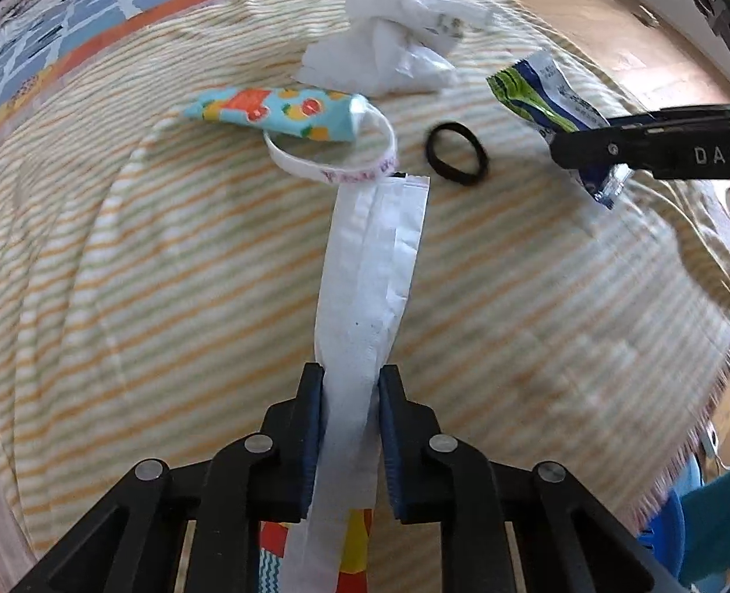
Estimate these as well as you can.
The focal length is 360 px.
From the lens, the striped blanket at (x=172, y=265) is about 5.7 inches away.
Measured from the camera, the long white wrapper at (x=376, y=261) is 5.0 inches away.
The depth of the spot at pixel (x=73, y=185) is 6.1 inches.
